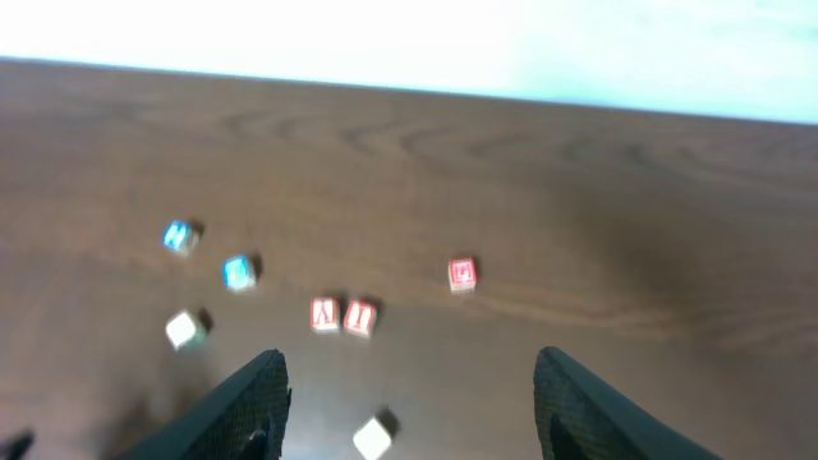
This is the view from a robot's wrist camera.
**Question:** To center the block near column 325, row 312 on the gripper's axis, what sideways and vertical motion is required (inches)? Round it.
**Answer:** Left: 4 in / down: 9 in

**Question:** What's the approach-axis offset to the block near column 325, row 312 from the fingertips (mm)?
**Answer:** 347 mm

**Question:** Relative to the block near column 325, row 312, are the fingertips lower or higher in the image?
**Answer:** Lower

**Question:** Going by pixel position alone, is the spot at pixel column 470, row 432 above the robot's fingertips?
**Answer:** No

